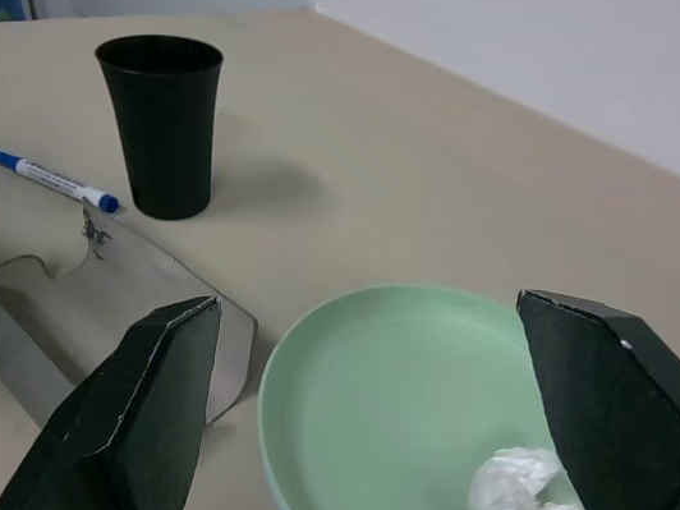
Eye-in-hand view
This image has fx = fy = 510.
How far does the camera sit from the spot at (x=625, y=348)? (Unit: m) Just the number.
0.071

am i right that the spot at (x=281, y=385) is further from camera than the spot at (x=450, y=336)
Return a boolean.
False

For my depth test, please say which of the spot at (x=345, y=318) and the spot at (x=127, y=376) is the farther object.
spot at (x=345, y=318)

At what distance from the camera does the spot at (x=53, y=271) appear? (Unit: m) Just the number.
0.282

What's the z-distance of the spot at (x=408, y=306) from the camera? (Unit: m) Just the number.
0.280

